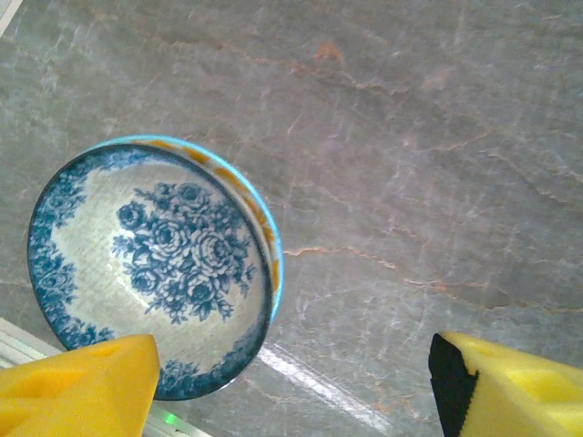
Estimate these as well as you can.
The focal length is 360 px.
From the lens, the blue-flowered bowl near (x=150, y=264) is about 0.202 m away.
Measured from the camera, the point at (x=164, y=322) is 0.198 m away.
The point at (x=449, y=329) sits 0.264 m from the camera.
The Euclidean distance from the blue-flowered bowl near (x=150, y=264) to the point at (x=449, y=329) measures 0.214 m.
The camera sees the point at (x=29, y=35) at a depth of 0.222 m.
